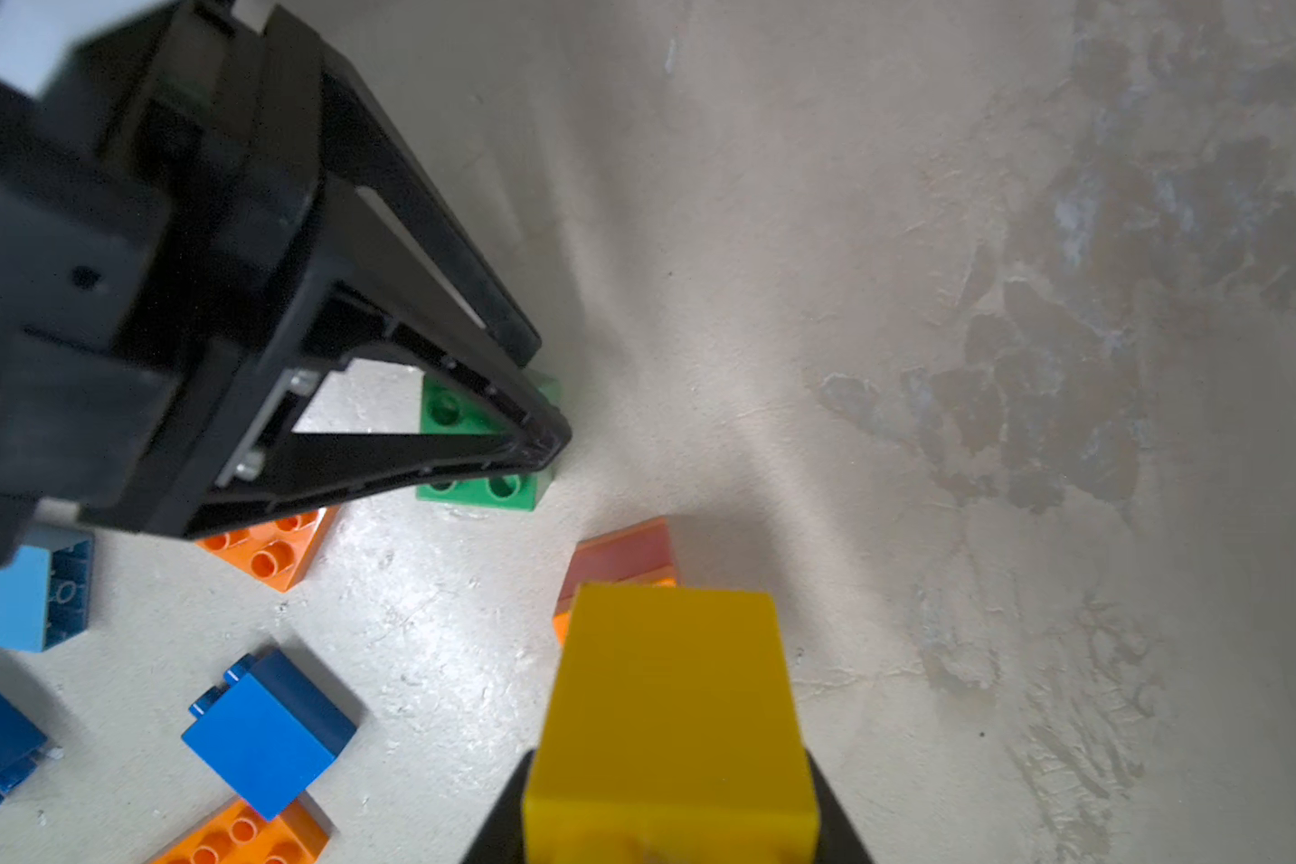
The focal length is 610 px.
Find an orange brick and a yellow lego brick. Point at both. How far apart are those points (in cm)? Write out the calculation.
Orange brick: at (241, 855), depth ≈ 20.7 cm
Yellow lego brick: at (668, 806), depth ≈ 7.1 cm
Difference in the image plane ≈ 16.9 cm
Depth difference = 20.7 - 7.1 = 13.6 cm
Distance = √(difference in the image plane² + depth difference²) = √(16.9² + 13.6²) = 21.7 cm
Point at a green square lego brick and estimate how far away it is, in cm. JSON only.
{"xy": [446, 414], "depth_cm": 16.8}
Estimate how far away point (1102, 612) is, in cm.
22.2
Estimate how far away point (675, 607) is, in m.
0.101
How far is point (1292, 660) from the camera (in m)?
0.229
